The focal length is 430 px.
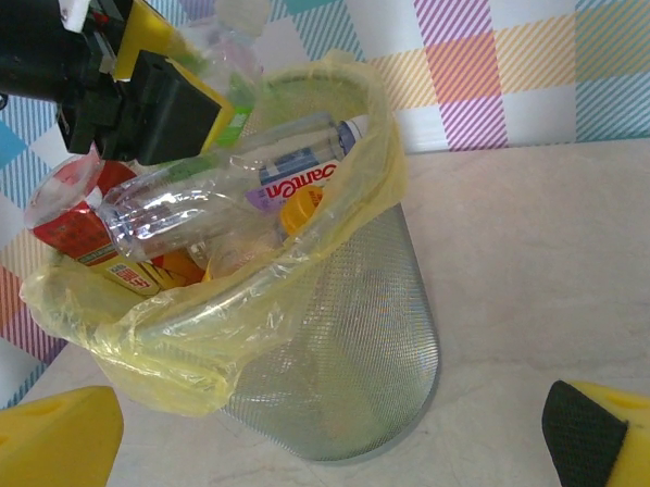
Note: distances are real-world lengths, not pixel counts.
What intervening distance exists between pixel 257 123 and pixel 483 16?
0.33m

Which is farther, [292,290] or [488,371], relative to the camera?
[488,371]

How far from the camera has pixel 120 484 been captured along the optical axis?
1.593 ft

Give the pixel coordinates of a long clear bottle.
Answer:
(189, 205)

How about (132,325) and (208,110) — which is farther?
(208,110)

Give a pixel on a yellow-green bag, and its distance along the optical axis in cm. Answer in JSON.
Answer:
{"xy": [146, 363], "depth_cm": 22.0}

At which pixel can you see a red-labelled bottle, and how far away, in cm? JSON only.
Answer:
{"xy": [76, 216], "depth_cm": 27.6}

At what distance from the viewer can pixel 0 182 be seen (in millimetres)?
682

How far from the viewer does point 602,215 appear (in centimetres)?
47.8

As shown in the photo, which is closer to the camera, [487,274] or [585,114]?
[487,274]

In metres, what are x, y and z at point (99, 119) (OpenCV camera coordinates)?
(-0.121, -0.067, 0.227)

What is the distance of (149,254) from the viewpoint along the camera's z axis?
274mm

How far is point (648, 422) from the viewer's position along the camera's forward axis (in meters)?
0.07

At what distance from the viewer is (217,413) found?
49.9 centimetres

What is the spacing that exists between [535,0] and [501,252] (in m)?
0.29

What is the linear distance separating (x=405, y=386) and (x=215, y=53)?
0.955 feet

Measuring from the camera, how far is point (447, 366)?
0.43 m

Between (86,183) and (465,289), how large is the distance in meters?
0.39

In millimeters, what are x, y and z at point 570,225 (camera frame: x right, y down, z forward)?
(281, -21, 487)

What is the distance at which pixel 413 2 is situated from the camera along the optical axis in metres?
0.53
